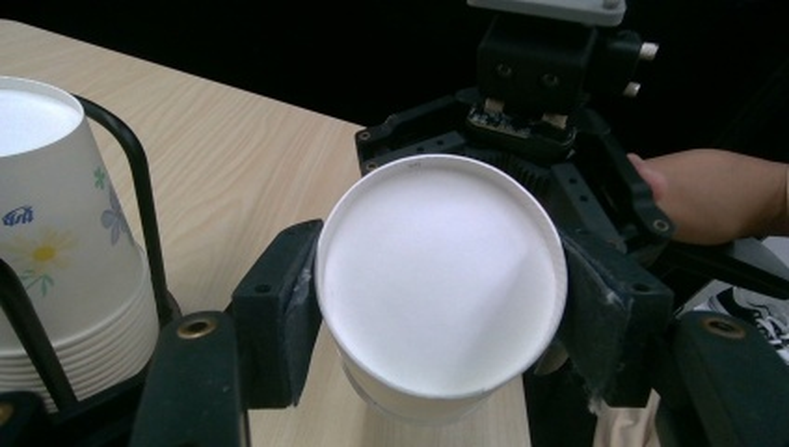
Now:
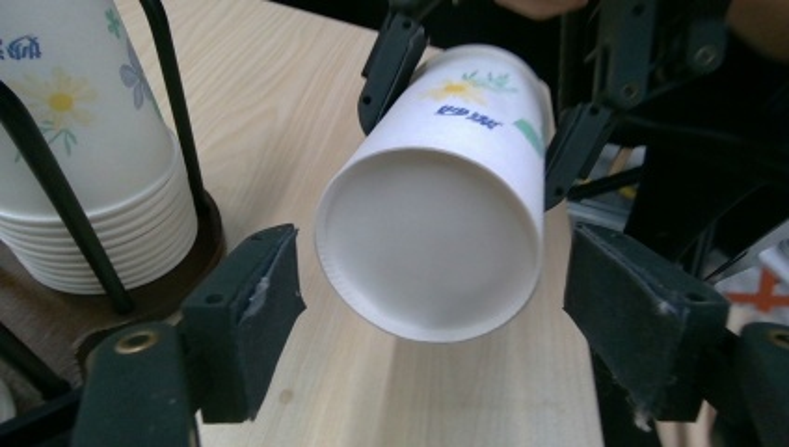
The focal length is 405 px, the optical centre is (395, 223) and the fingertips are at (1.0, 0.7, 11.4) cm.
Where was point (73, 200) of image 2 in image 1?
[41, 333]
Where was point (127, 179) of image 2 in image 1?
[96, 308]
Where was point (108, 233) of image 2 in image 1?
[71, 358]
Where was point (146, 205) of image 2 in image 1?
[111, 328]
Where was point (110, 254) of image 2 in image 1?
[70, 376]
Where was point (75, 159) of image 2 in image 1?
[49, 298]
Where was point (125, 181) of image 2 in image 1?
[94, 310]
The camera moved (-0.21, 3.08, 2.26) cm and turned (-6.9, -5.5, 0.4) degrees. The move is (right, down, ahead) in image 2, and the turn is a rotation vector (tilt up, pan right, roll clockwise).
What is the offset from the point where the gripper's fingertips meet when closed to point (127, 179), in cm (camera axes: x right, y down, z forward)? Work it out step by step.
Same point in image 1: (96, 308)
Lens distortion: small
Corrected for the turn = (96, 308) rotated by (6.9, 5.5, -0.4) degrees = (157, 256)
Shift in y = 256 − 179 = 77 px
Pixels from centre = 256 − 223 = 33 px
Depth = (focal length × move down − pixels from centre × move ahead) / shift = (405 × 3.08 − 33 × 2.26) / 77 = (1247.4 − 74.58) / 77 = 1172.82 / 77 = 15.2 cm
Right of the camera = (x − centre x) × depth / focal length = (127 − 395) × 15.2 / 405 = -10.1 cm
Down from the camera = (y − centre y) × depth / focal length = (179 − 223) × 15.2 / 405 = -1.7 cm
Offset = (right, down, depth) − fingertips = (-10.1, -1.7, 15.2) − (1.0, 0.7, 11.4) = (-11.1, -2.4, 3.8) cm
Between the fingers? no
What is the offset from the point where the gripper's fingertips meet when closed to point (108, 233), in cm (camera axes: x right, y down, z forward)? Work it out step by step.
Same point in image 1: (71, 358)
Lens distortion: small
Corrected for the turn = (71, 358) rotated by (6.9, 5.5, -0.4) degrees = (140, 301)
Shift in y = 301 − 233 = 68 px
Pixels from centre = 301 − 223 = 78 px
Depth = (focal length × move down − pixels from centre × move ahead) / shift = (405 × 3.08 − 78 × 2.26) / 68 = (1247.4 − 176.28) / 68 = 1071.12 / 68 = 15.8 cm
Right of the camera = (x − centre x) × depth / focal length = (108 − 395) × 15.8 / 405 = -11.2 cm
Down from the camera = (y − centre y) × depth / focal length = (233 − 223) × 15.8 / 405 = 0.4 cm
Offset = (right, down, depth) − fingertips = (-11.2, 0.4, 15.8) − (1.0, 0.7, 11.4) = (-12.2, -0.3, 4.4) cm
Between the fingers? no
